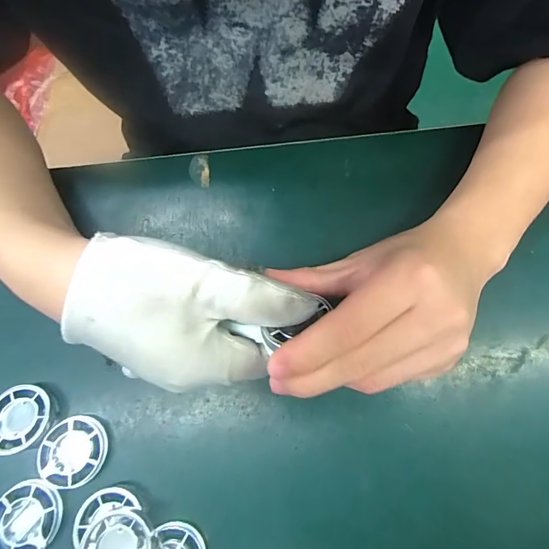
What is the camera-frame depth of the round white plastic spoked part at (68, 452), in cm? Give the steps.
Edges: (73, 416), (73, 489)
Physical span across the view ≈ 4.6 cm
Span in the image = 489 − 416 = 73 px
Focal length ≈ 370 px
Depth = focal length × physical span ÷ span in the image = 370 × 4.6 ÷ 73 = 23.3 cm
